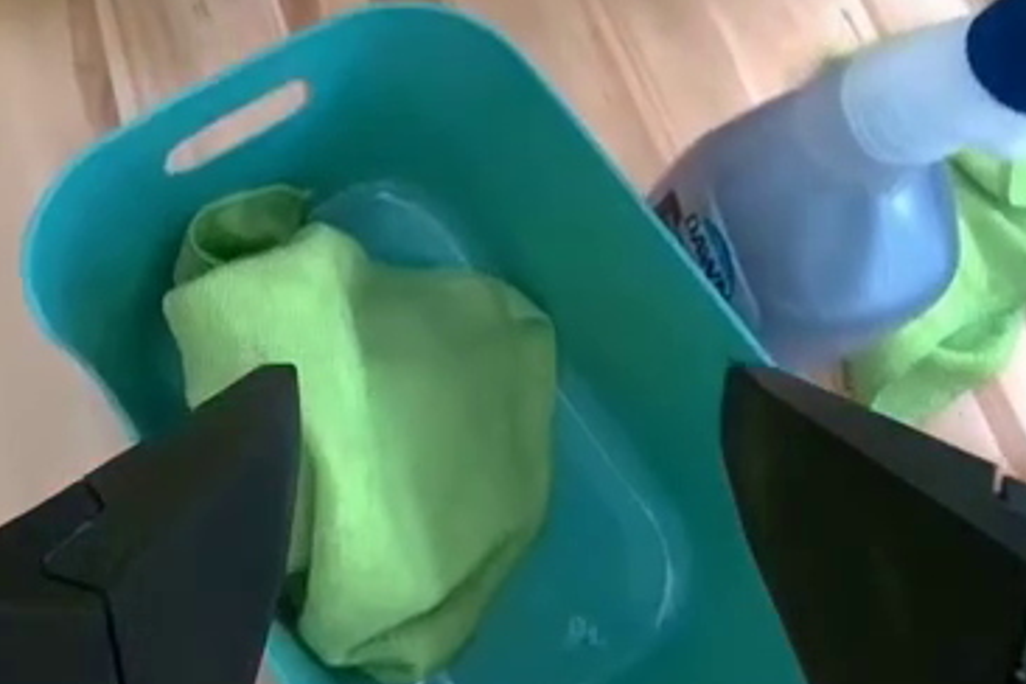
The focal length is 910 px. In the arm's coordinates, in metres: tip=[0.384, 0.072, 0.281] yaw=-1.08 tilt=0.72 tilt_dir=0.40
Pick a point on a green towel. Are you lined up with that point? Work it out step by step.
Green towel: pixel (399, 567)
Where the gripper would land if lowered vertically: (418, 526)
Offset right in the picture ≈ -0.007 m
Offset up in the picture ≈ -0.013 m
Picture right, in the arm's axes = (cos(yaw), sin(yaw)) = (cos(-1.08), sin(-1.08)) = (0.471, -0.882)
Picture up, in the arm's axes = (-sin(yaw), cos(yaw)) = (0.882, 0.471)
Move = offset right · picture right + offset up · picture up = -0.007 · (0.471, -0.882) + (-0.013) · (0.882, 0.471) = (-0.015, 0.000) m
Goal = tip + move = (0.384, 0.072) + (-0.015, 0.000) = (0.369, 0.072) m
Length of the move = √((-0.015)² + 0.000²) = 0.015 m
Lined up (within 0.02 m)? 0.015 < 0.02, so yes
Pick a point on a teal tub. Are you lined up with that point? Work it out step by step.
Teal tub: pixel (629, 646)
Where the gripper would land if lowered vertically: (418, 526)
Offset right in the picture ≈ 0.091 m
Offset up in the picture ≈ -0.042 m
Picture right, in the arm's axes = (cos(yaw), sin(yaw)) = (cos(-1.08), sin(-1.08)) = (0.471, -0.882)
Picture up, in the arm's axes = (-sin(yaw), cos(yaw)) = (0.882, 0.471)
Move = offset right · picture right + offset up · picture up = 0.091 · (0.471, -0.882) + (-0.042) · (0.882, 0.471) = (0.006, -0.100) m
Goal = tip + move = (0.384, 0.072) + (0.006, -0.100) = (0.390, -0.028) m
Length of the move = √(0.006² + (-0.100)²) = 0.100 m
Lined up (within 0.02 m)? 0.100 ≥ 0.02, so no
